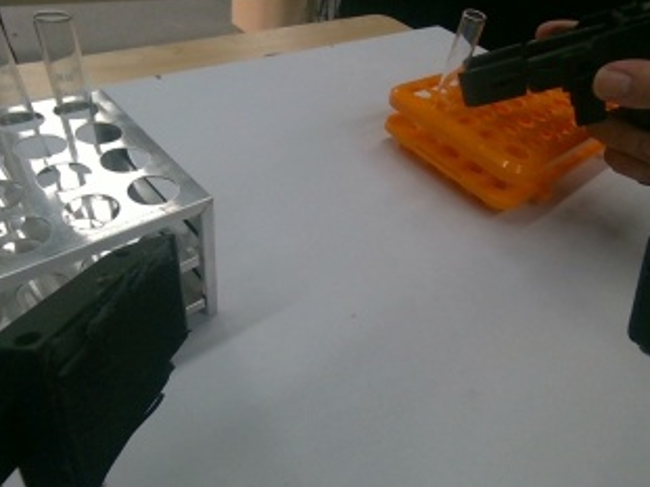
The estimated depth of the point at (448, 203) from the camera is 33 centimeters.
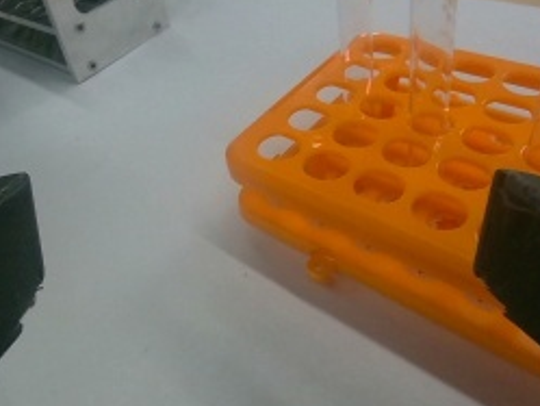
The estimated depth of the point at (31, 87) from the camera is 34 centimeters.
